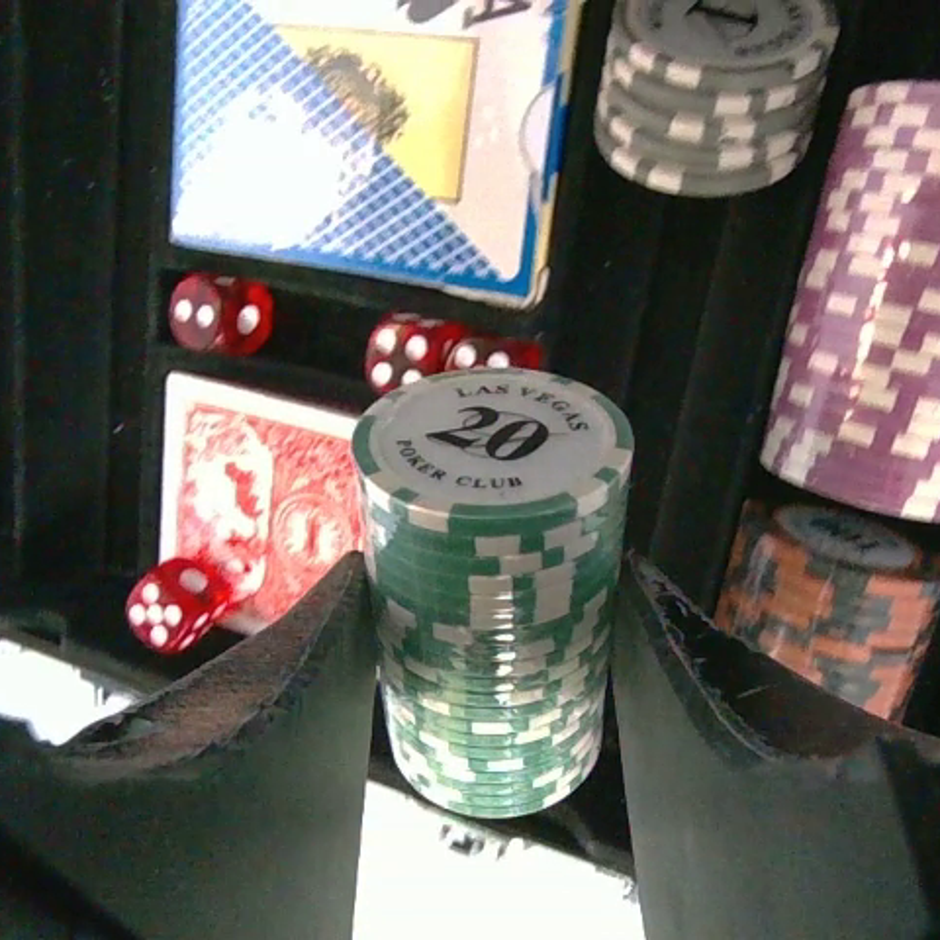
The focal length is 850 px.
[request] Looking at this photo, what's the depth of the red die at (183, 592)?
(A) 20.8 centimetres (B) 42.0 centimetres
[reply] A
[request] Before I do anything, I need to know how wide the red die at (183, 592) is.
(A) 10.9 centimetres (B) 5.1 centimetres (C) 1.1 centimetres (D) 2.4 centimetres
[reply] D
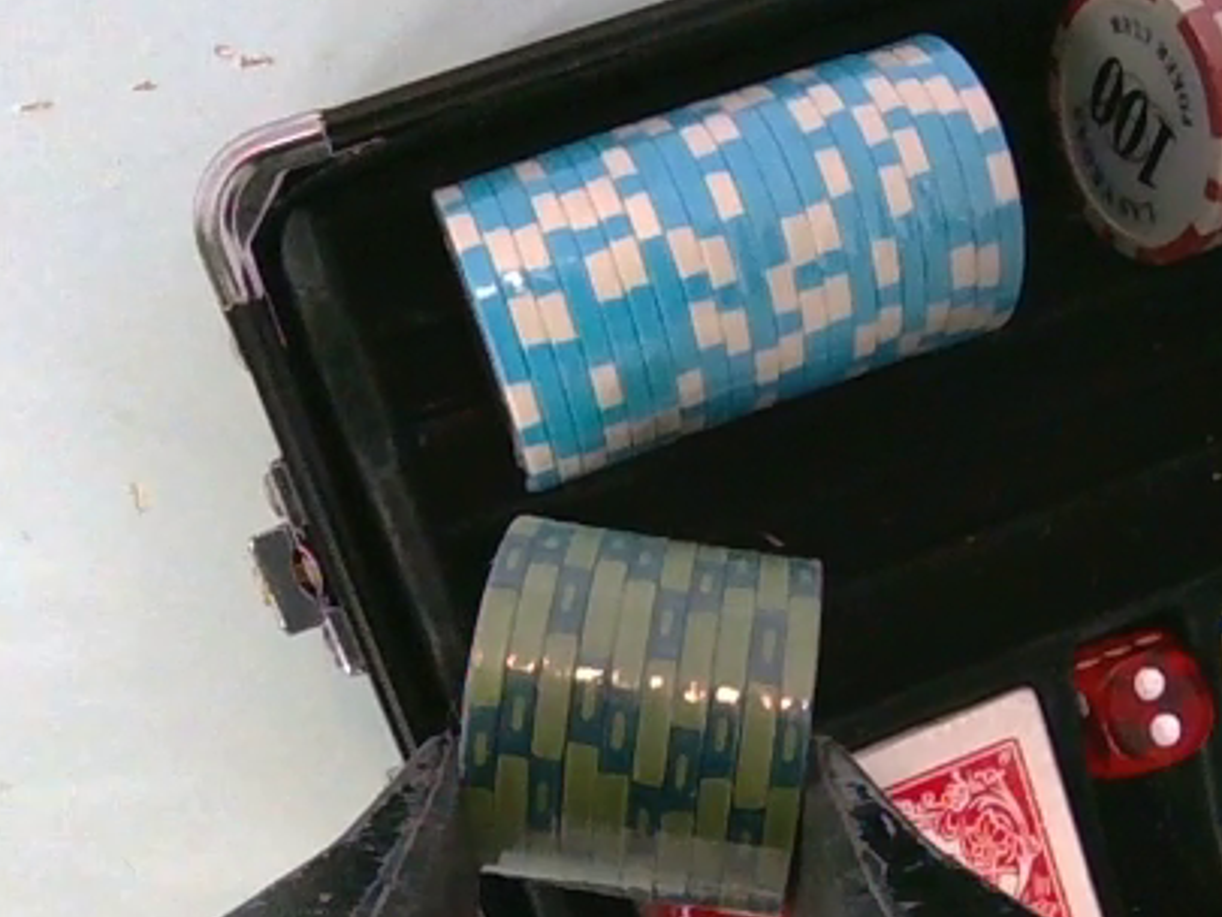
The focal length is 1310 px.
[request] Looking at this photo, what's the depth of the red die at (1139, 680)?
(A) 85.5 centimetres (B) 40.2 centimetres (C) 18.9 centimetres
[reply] C
